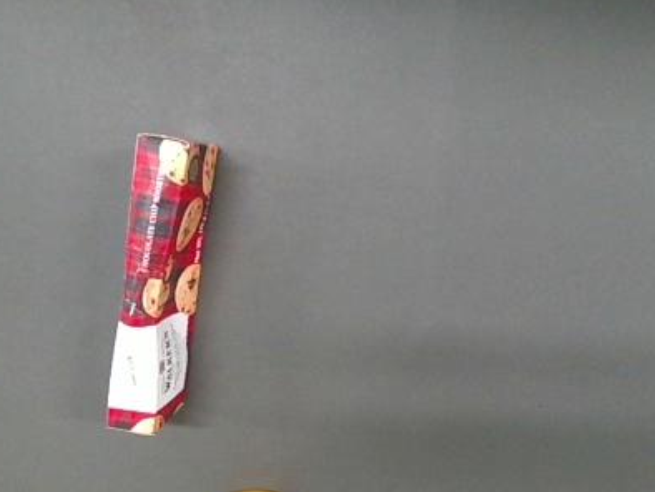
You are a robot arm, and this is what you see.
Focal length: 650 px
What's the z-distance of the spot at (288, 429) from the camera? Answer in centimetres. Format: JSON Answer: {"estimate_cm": 57.5}
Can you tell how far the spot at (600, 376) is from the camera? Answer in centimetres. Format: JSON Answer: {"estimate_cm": 57.6}
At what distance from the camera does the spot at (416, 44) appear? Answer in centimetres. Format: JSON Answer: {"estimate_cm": 54.2}
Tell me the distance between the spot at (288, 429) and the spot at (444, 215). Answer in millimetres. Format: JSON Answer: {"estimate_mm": 237}
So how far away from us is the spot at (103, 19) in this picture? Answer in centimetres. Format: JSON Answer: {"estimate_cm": 53.6}
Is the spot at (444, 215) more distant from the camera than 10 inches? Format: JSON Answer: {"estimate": true}
